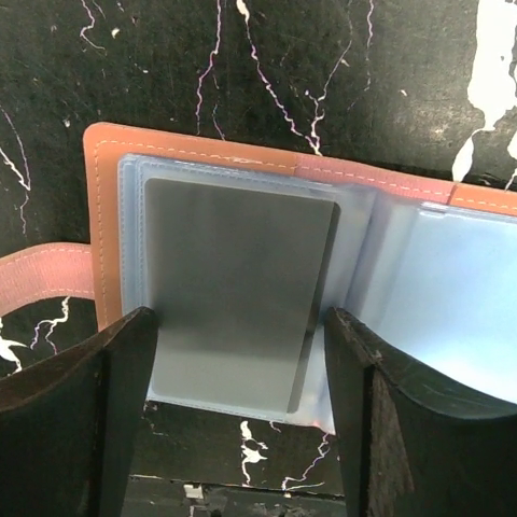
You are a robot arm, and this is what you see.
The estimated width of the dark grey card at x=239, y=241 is 5 cm.
